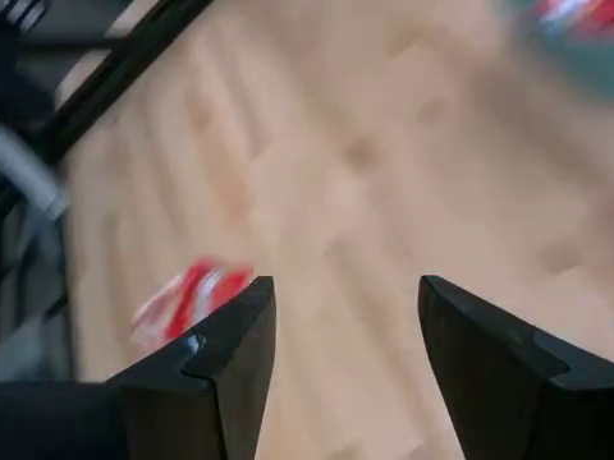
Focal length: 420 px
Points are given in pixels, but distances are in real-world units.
The Euclidean distance from the spot at pixel (83, 271) to the spot at pixel (134, 228) measures 10 centimeters.
Comparing the spot at pixel (571, 270) with the spot at pixel (291, 106), the nearer to the camera is the spot at pixel (571, 270).
In the comparison between the spot at pixel (149, 46) and the spot at pixel (528, 426), the closer to the camera is the spot at pixel (528, 426).
The segment joining the spot at pixel (571, 270) and the spot at pixel (149, 46) has a length of 57 centimeters.
The camera sees the spot at pixel (134, 228) at a depth of 49 centimeters.
The spot at pixel (227, 38) appears at a camera distance of 51 centimeters.
